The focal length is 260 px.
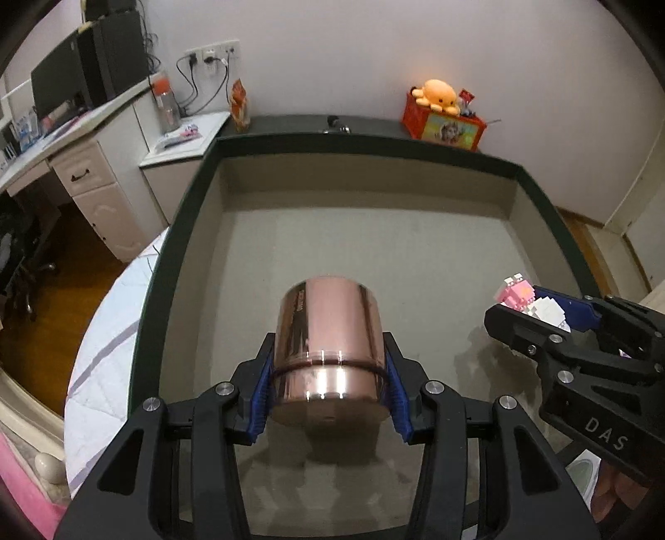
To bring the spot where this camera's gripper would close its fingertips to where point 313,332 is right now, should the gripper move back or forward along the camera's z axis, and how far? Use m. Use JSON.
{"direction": "back", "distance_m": 0.046}

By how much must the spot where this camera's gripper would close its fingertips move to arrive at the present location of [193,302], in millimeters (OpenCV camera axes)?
(-79, -18, 7)

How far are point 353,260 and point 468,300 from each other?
0.089 metres

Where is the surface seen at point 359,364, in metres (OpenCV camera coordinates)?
(0.011, 0.030, 0.079)

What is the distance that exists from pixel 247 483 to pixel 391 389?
0.095m

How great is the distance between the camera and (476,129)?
833mm

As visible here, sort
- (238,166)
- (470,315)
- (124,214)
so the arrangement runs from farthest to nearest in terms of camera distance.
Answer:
(124,214)
(238,166)
(470,315)

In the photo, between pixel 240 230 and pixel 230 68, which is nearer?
pixel 240 230

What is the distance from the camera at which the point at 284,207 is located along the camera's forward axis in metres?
0.201

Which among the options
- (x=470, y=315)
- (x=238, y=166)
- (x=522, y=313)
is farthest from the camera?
(x=238, y=166)

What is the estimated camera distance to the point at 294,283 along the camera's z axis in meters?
0.164

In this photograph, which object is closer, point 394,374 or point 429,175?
point 394,374

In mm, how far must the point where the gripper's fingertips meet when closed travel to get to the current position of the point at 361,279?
55

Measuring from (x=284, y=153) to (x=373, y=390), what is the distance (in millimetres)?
170

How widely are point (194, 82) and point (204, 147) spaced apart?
41.2cm

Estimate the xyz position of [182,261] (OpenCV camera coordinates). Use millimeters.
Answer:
(-82, -7, 130)

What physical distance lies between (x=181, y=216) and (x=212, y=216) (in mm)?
44

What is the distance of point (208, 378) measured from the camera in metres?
0.126

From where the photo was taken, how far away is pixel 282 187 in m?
0.197

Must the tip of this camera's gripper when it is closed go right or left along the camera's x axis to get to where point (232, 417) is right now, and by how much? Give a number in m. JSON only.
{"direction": "left", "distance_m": 0.028}

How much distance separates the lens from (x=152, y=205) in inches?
34.50

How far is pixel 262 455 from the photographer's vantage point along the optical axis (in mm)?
107

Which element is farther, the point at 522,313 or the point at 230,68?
the point at 230,68

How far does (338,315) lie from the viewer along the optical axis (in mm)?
89

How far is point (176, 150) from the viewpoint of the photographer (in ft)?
2.495

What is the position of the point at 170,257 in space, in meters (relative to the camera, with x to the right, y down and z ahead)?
(-0.083, -0.009, 0.118)
